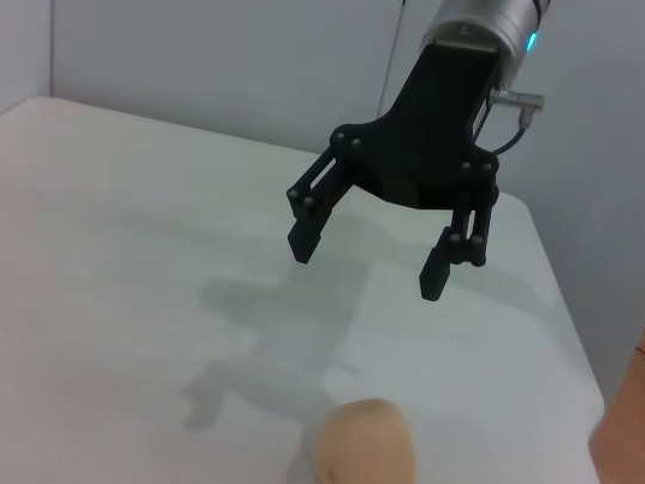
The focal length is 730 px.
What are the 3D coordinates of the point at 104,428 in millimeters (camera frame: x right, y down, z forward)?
(-121, 104, 408)

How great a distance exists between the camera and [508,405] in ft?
1.66

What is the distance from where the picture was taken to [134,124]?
2.706 feet

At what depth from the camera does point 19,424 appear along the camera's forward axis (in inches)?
15.67

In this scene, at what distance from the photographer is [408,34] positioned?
0.81 metres

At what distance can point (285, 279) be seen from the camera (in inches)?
23.17

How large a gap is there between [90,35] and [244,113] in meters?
0.19

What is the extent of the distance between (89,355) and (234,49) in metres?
0.47

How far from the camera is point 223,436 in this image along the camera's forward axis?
421 millimetres

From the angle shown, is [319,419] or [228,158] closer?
[319,419]

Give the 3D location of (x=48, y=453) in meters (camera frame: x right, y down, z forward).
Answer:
(-0.144, 0.111, 0.385)

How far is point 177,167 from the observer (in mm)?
742

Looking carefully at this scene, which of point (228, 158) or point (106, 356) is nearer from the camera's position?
point (106, 356)

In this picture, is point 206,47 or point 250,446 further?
point 206,47

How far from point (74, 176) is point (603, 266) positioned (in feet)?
2.05

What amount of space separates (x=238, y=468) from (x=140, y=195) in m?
0.34

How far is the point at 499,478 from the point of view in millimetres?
437

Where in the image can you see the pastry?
[364, 455]
